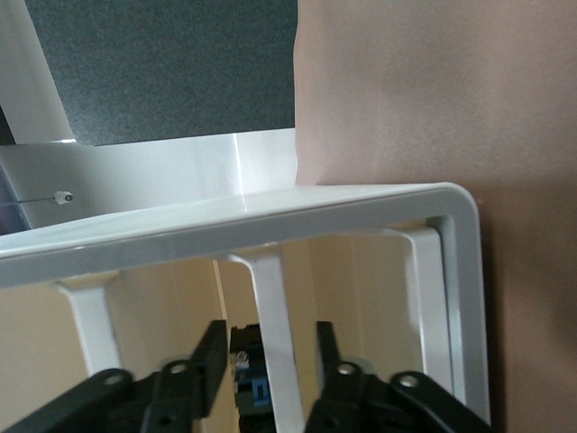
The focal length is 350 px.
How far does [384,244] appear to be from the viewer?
172 mm

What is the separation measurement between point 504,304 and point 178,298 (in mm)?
180

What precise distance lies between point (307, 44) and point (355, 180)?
21.5cm

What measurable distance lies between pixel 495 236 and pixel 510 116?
49 mm

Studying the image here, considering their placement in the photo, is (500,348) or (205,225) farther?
(500,348)

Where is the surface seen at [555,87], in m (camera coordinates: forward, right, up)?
(0.111, 0.085, 0.043)

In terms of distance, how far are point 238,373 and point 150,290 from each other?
2.66 inches

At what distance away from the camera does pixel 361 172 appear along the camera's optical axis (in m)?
0.299

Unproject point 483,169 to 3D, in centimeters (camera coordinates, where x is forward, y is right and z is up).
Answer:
(14.9, 8.2, 2.2)

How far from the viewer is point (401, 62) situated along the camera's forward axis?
0.681 feet

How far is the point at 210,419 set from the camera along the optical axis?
210 mm

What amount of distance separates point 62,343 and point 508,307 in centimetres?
18.5

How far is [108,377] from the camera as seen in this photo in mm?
111

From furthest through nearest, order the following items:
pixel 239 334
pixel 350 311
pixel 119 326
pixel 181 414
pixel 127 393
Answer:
pixel 350 311
pixel 239 334
pixel 119 326
pixel 127 393
pixel 181 414

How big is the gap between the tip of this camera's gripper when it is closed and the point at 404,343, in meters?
0.065

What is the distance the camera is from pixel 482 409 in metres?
0.152

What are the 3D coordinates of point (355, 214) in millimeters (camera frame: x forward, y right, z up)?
(130, 24, 2)

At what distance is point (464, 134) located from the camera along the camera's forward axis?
15.8 centimetres

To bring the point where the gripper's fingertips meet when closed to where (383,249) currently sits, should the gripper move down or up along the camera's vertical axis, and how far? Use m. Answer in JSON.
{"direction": "up", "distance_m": 0.048}

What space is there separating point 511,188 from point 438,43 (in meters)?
0.083

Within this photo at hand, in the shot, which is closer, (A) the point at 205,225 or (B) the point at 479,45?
(A) the point at 205,225

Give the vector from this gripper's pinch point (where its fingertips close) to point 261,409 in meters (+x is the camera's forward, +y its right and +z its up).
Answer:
(0.029, -0.006, -0.043)

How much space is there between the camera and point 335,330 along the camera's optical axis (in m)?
0.275

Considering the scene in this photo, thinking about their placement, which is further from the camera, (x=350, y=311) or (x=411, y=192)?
(x=350, y=311)

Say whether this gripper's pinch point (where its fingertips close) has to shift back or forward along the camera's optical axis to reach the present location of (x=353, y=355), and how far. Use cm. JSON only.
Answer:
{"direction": "forward", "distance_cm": 7.9}

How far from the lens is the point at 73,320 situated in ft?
0.429

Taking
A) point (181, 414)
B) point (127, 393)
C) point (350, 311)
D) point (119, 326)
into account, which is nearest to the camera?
point (181, 414)
